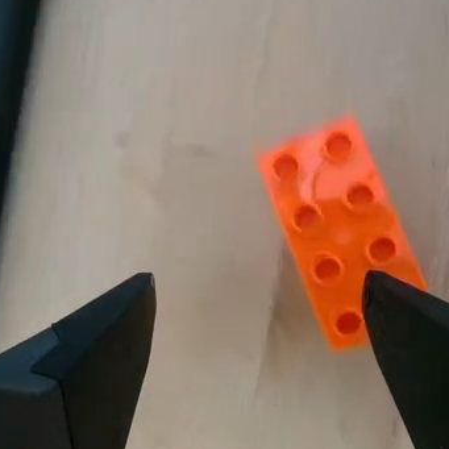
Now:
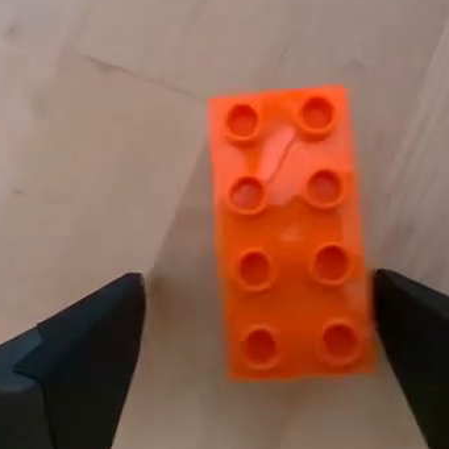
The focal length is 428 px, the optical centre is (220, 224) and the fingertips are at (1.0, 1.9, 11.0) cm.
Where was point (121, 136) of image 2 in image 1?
[224, 202]
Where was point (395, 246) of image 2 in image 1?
out of view
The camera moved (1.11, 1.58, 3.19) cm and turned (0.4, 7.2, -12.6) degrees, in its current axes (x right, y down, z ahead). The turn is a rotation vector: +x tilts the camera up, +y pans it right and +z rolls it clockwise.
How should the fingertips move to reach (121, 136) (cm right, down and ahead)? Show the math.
Same point in image 1: (224, 202)
Lens distortion: small
With the camera's turn undone = (224, 202) rotated by (-0.4, -7.2, 12.6) degrees = (175, 200)
Parallax in y = 200 - 136 = 64 px
Pixels from centre = 200 - 224 = -24 px
Depth = (focal length * move down - pixels from centre * move ahead) / parallax = (428 * 1.58 - (-24) * 3.19) / 64 = (676.24 - (-76.56)) / 64 = 752.8 / 64 = 11.8 cm
Right of the camera = (x - centre x) * depth / focal length = (121 - 220) * 11.8 / 428 = -2.7 cm
Down from the camera = (y - centre y) * depth / focal length = (136 - 224) * 11.8 / 428 = -2.4 cm
Offset = (right, down, depth) - fingertips = (-2.7, -2.4, 11.8) - (1.0, 1.9, 11.0) = (-3.7, -4.3, 0.8) cm
Between the fingers? no
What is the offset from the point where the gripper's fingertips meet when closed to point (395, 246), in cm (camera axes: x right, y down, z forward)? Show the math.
Same point in image 1: out of view, so can't triangulate
Depth: about 10.5 cm
Right of the camera = (x - centre x) * depth / focal length = (395 - 220) * 10.5 / 428 = 4.3 cm
Down from the camera = (y - centre y) * depth / focal length = (246 - 224) * 10.5 / 428 = 0.5 cm
Offset = (right, down, depth) - fingertips = (4.3, 0.5, 10.5) - (1.0, 1.9, 11.0) = (3.3, -1.4, -0.5) cm
Between the fingers? maybe
